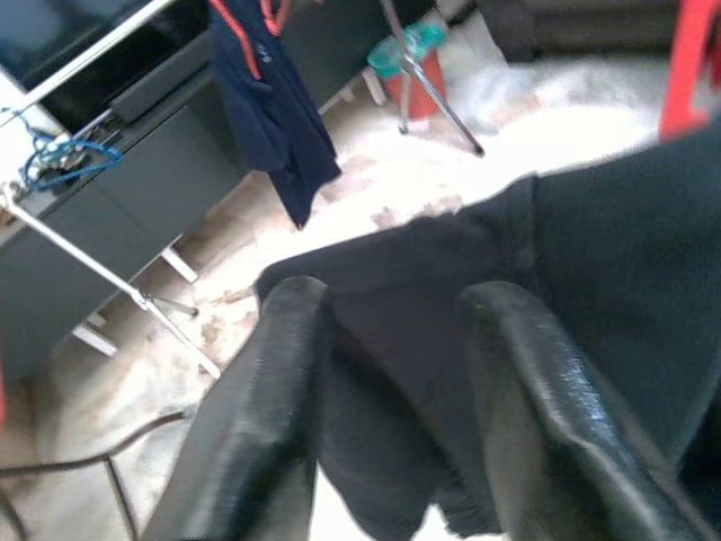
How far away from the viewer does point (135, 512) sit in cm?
108.1

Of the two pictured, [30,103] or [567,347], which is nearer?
[567,347]

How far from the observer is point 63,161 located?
1.36 meters

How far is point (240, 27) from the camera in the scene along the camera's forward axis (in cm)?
107.3

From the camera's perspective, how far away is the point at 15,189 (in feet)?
4.78

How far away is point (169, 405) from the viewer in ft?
4.21

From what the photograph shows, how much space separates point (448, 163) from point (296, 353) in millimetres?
1450

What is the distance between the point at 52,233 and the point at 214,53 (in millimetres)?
556

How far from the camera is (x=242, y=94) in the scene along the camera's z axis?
3.631 feet

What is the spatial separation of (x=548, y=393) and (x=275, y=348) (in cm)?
3.8

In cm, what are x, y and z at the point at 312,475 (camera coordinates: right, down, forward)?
(-0.7, 2.9, 6.3)

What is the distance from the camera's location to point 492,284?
0.09 meters

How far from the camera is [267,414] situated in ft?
0.18

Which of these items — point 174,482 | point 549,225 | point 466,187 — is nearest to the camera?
point 174,482

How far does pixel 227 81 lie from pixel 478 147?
75.5cm

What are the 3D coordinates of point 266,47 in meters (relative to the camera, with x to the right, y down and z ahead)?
(-0.246, -0.543, 1.124)

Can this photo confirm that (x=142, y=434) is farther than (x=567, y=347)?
Yes

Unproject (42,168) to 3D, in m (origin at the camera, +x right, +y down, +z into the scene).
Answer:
(-0.913, -0.277, 1.275)

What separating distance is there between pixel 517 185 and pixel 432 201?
4.156 feet

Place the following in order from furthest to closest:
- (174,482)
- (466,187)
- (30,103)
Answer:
(466,187) > (30,103) > (174,482)

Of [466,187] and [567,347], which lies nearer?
[567,347]

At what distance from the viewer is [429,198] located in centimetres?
137.8
